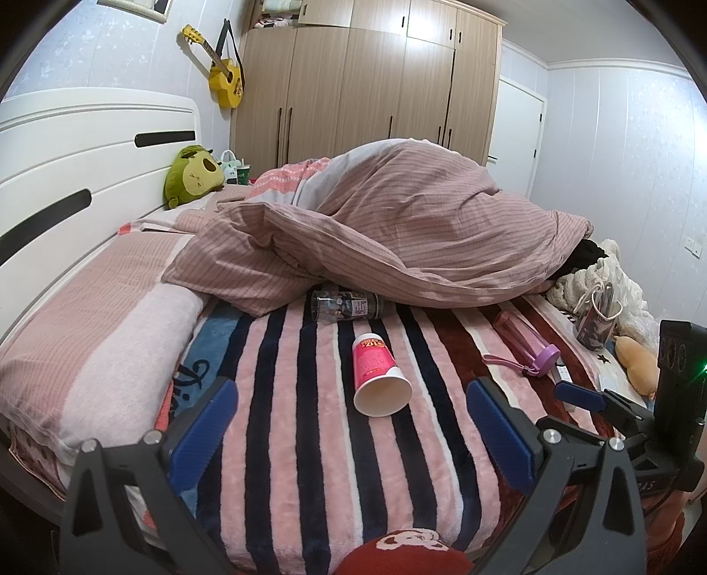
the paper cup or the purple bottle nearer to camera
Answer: the paper cup
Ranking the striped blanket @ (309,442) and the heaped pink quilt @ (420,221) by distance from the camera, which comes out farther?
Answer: the heaped pink quilt
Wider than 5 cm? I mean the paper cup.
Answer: yes
